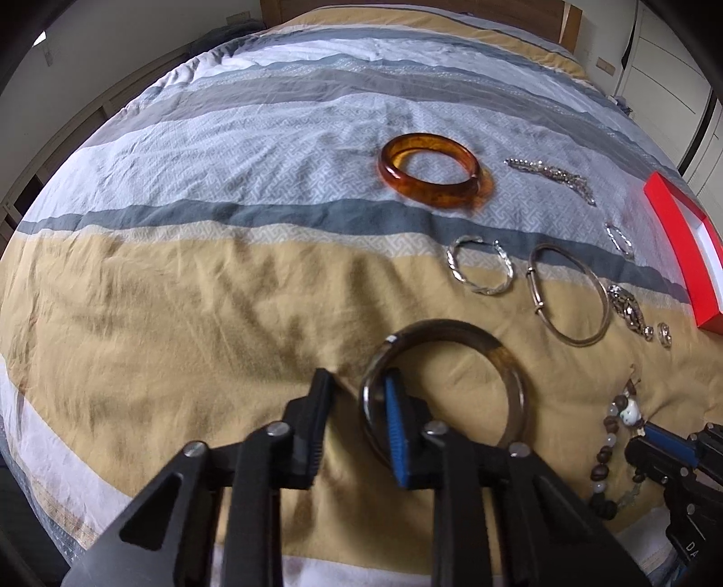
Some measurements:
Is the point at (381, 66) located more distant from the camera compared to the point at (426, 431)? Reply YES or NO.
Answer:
YES.
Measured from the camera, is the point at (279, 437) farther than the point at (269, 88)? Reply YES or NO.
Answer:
NO.
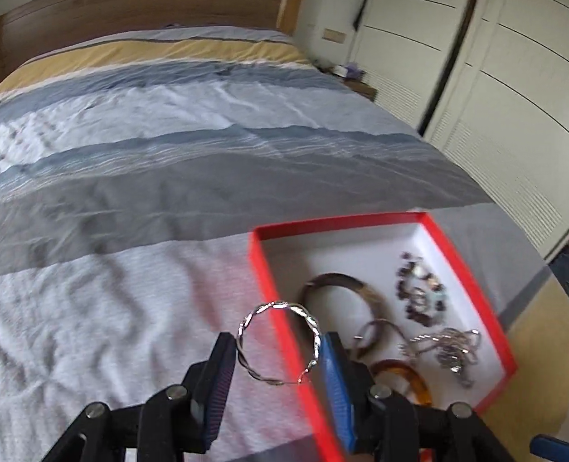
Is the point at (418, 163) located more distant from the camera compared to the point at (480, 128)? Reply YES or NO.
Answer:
NO.
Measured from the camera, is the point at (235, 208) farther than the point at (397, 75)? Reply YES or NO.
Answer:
NO.
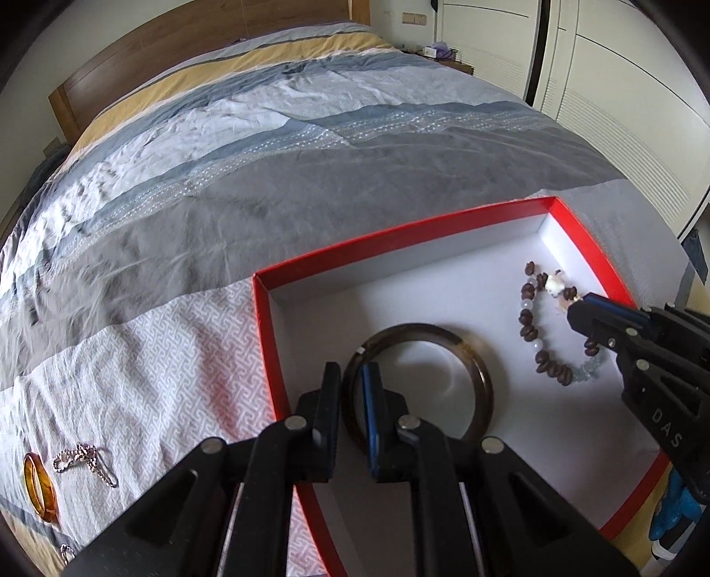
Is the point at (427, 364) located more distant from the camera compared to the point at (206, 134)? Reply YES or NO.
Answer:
NO.
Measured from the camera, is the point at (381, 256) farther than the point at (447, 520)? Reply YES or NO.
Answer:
YES.
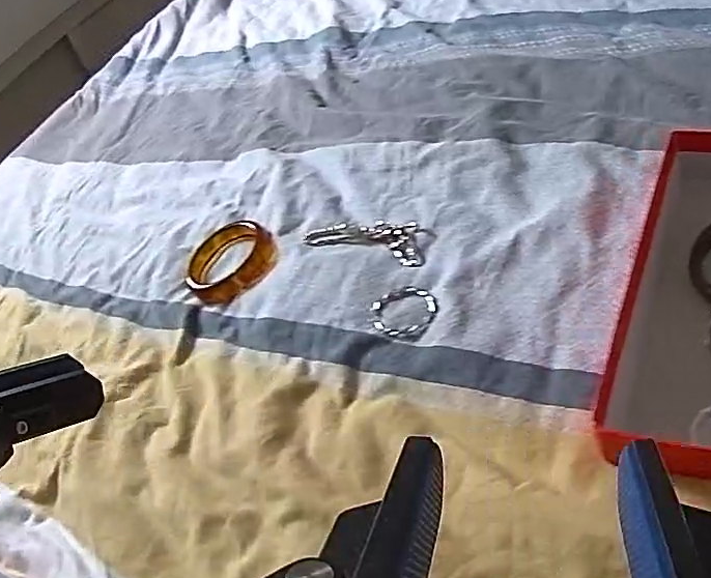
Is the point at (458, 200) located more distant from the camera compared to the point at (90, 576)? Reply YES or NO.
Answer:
YES.
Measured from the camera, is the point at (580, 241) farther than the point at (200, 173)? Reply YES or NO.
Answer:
NO.
